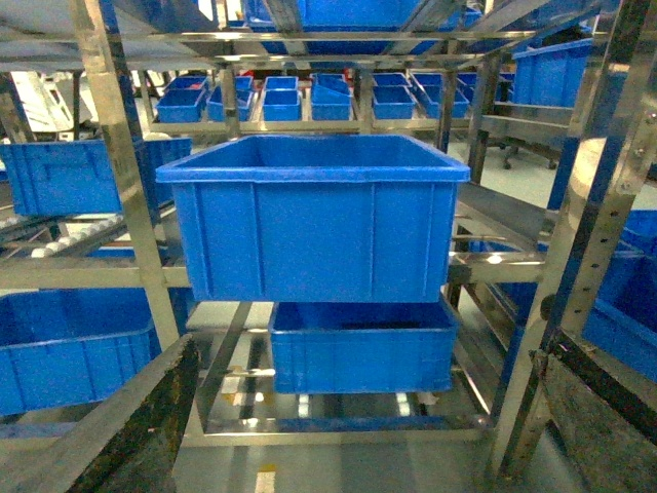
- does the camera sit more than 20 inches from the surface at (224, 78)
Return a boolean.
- true
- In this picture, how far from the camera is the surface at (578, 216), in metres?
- roughly 0.648 metres
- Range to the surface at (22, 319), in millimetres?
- roughly 1103 millimetres
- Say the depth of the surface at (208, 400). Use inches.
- roughly 37.3 inches
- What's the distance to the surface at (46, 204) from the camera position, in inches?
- roughly 37.0 inches
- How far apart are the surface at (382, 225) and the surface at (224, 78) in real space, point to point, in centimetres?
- roughly 92.6 centimetres
